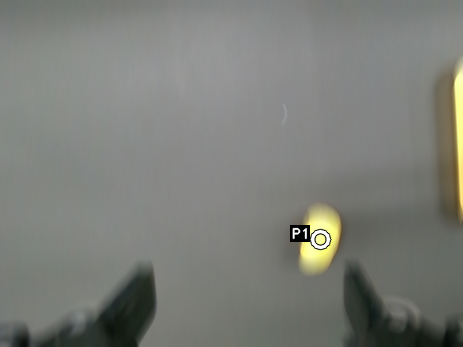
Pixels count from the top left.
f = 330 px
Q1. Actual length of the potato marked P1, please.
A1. Around 93 mm

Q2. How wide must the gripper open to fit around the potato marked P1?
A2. Around 60 mm

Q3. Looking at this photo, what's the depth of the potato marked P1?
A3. Around 511 mm

